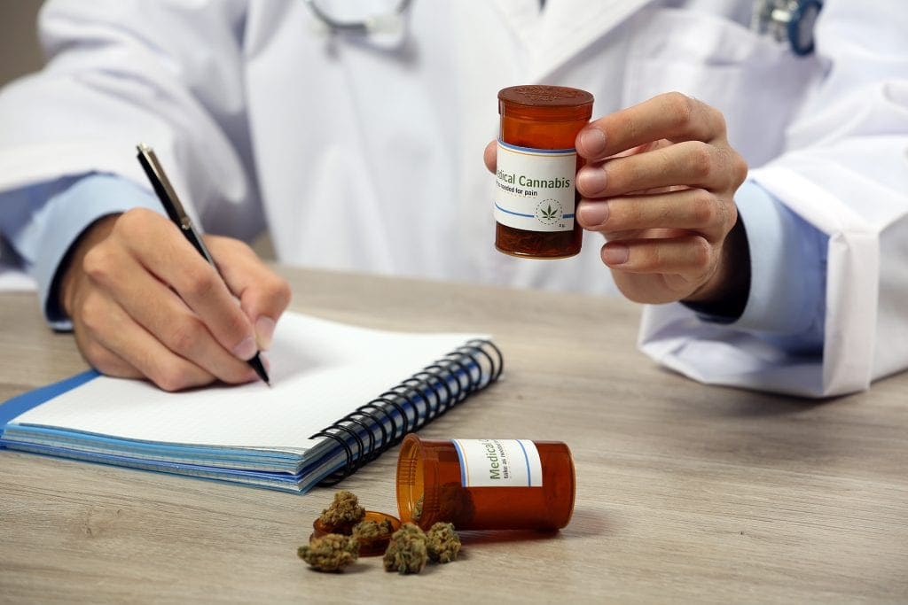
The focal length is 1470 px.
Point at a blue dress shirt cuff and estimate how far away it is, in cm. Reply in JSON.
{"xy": [783, 269], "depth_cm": 69.5}
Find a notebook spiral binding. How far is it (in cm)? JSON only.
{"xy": [412, 405], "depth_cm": 62.1}
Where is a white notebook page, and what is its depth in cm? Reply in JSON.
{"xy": [256, 410], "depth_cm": 61.6}
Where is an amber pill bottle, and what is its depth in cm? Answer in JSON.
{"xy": [486, 483], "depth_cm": 53.0}
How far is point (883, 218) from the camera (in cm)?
68.8
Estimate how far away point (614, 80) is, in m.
0.823
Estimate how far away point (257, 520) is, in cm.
54.6
